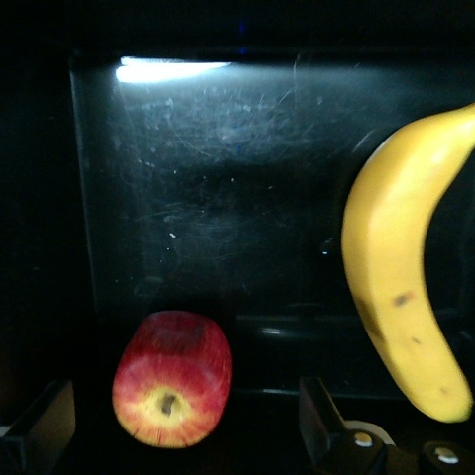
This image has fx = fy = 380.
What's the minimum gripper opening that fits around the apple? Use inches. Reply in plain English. roughly 2.4 inches
